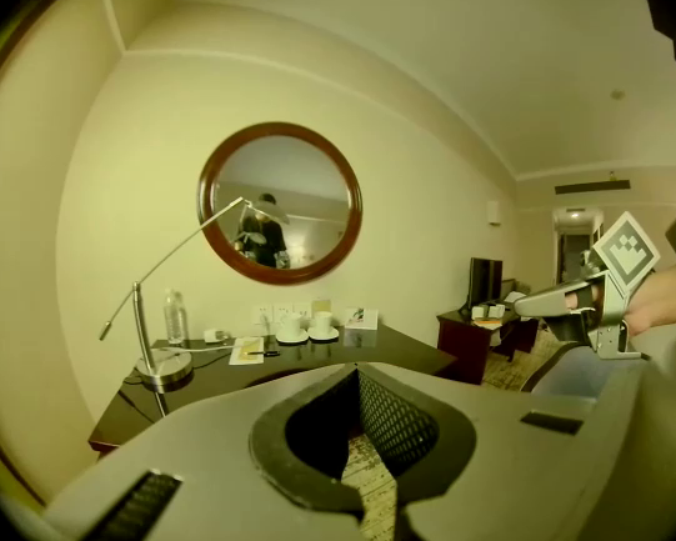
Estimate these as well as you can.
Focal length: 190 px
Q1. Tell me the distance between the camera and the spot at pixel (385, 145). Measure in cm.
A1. 110.0

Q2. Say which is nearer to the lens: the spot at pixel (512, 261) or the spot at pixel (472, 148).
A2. spot at pixel (472, 148)

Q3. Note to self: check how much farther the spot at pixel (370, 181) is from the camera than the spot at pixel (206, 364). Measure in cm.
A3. 51.5

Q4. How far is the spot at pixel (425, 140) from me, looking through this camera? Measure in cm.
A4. 126.6

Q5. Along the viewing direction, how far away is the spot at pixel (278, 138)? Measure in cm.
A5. 81.6

